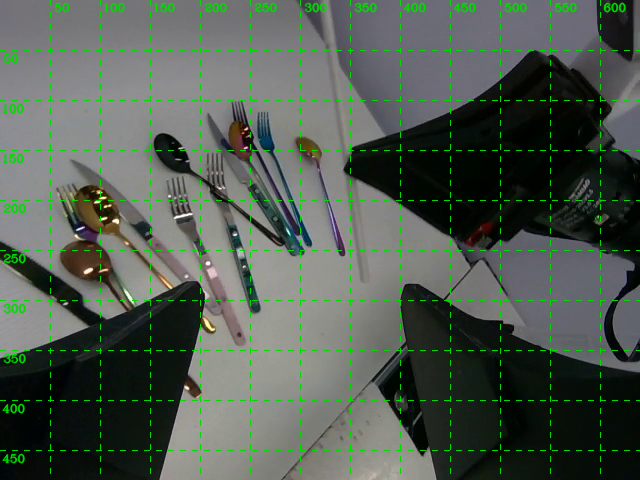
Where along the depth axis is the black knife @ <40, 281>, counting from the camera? 14.5 inches
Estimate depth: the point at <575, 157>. 7.1 inches
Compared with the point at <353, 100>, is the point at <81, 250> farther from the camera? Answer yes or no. no
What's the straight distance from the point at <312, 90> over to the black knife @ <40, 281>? 20.3 inches
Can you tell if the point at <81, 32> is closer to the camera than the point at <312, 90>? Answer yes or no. yes
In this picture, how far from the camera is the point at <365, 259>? 23.8 inches
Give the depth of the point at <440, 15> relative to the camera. 25.6 inches
